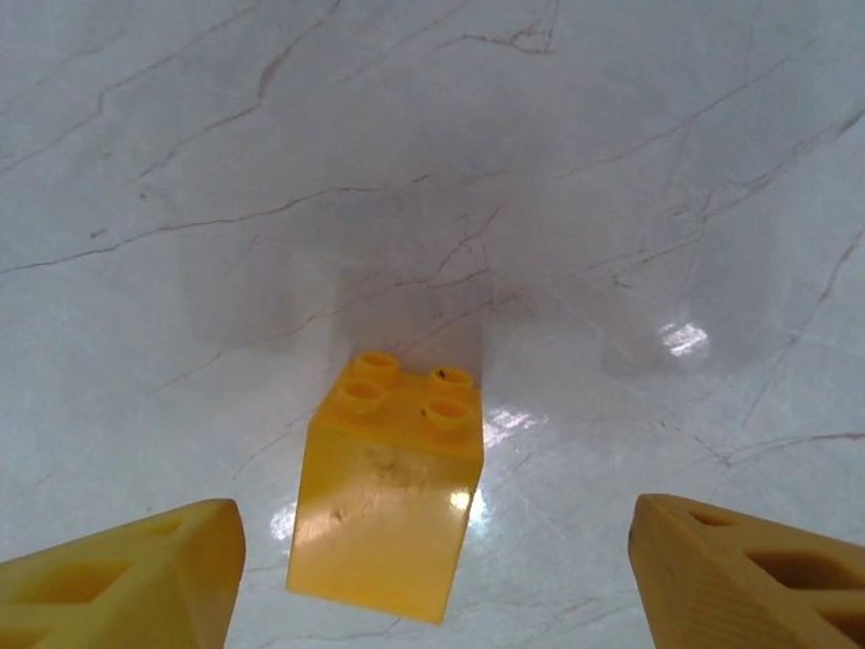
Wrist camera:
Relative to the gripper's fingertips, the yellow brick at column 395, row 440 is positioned 0.7 cm left, 1.4 cm up and 0.7 cm forward.
